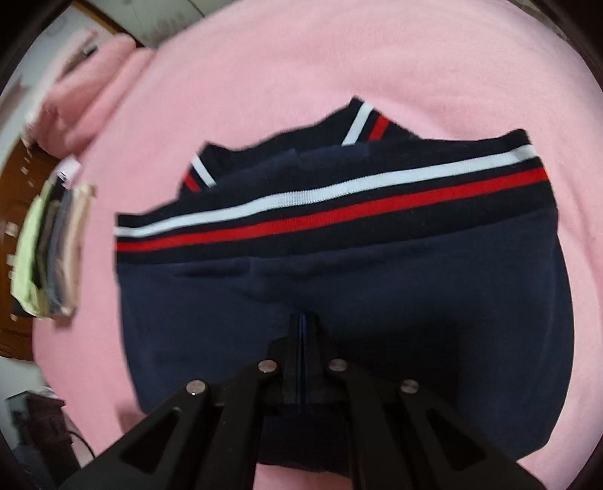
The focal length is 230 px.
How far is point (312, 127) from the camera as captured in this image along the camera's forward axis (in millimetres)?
130

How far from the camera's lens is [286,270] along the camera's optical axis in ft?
0.377

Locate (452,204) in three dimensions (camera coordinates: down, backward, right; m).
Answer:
(-0.025, -0.090, 0.070)

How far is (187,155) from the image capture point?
0.186 m

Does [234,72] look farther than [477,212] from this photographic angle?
Yes

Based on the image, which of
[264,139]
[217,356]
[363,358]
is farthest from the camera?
[264,139]

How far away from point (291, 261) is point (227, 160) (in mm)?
93

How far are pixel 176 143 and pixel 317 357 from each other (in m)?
0.248

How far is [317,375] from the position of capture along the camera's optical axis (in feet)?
0.234

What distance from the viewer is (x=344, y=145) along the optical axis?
11.7 cm

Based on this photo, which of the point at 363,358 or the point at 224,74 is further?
the point at 224,74

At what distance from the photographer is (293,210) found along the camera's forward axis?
11.7 centimetres

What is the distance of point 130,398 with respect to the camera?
0.155 meters

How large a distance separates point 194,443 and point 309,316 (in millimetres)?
75

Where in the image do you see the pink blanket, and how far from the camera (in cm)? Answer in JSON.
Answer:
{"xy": [264, 68], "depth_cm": 18.3}

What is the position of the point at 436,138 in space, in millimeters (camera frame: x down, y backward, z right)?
(-71, -108, 79)

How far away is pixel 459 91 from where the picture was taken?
0.107 m

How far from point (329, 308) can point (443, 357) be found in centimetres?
6.0
